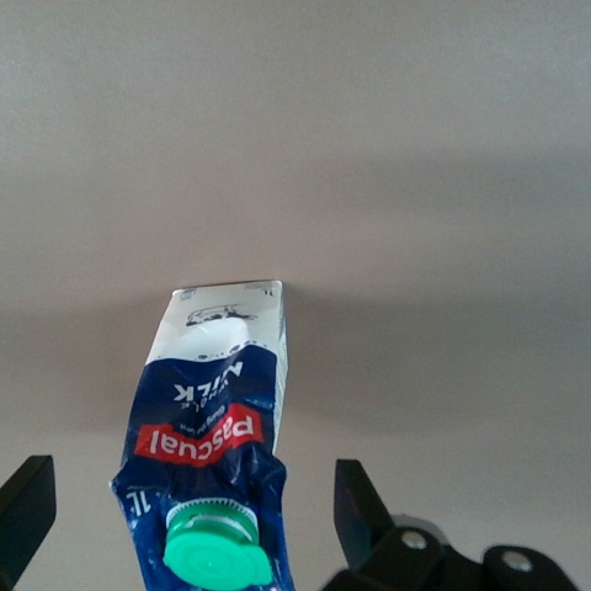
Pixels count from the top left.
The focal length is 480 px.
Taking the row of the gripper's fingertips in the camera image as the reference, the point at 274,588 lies below it.
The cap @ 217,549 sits 1.0 in from the gripper's fingertips.
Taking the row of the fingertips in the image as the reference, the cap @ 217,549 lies below it.
